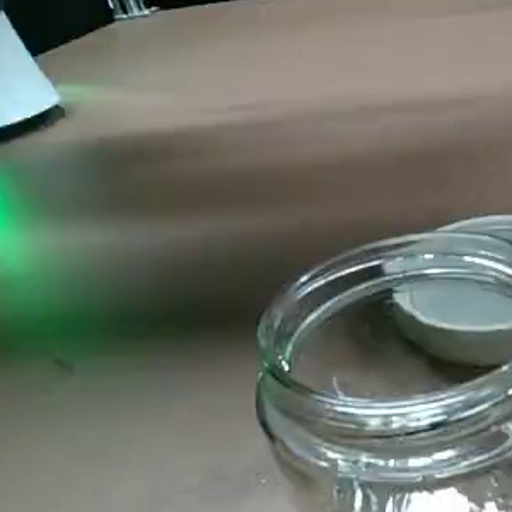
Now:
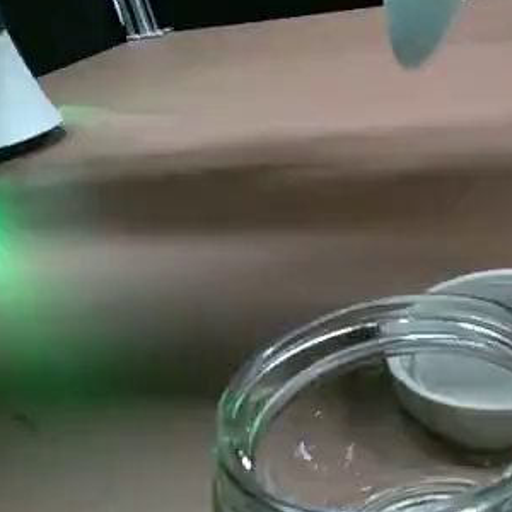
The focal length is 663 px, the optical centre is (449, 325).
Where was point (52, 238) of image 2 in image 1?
[63, 208]
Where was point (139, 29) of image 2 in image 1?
[126, 10]
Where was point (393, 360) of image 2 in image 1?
[399, 296]
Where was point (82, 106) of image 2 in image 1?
[79, 85]
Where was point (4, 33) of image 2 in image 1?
[1, 13]
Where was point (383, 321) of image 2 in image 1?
[385, 257]
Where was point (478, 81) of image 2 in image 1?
[465, 50]
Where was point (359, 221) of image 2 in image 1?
[356, 182]
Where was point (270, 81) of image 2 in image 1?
[261, 56]
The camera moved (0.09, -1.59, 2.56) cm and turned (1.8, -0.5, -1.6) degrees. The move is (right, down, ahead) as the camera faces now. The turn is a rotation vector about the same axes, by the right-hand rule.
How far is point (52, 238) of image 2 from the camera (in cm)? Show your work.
Match in image 1: (63, 208)
Lens distortion: small
Without the rotation = (63, 208) rotated by (-1.8, 0.5, 1.6) degrees = (76, 219)
Disparity in x = 76 − 52 = 24 px
Pixels from centre = 76 − 449 = -373 px
Depth = (focal length × move right − pixels from centre × move ahead) ÷ disparity = (663 × 0.09 − (-373) × 2.56) ÷ 24 = (59.67 − (-954.88)) ÷ 24 = 1014.55 ÷ 24 = 42.3 cm
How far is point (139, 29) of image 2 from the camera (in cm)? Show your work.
Match in image 1: (126, 10)
Lens distortion: small
Without the rotation = (126, 10) rotated by (-1.8, 0.5, 1.6) degrees = (146, 28)
Disparity in x = 146 − 139 = 7 px, too small to triangulate
Estimated depth ≈ 114.0 cm
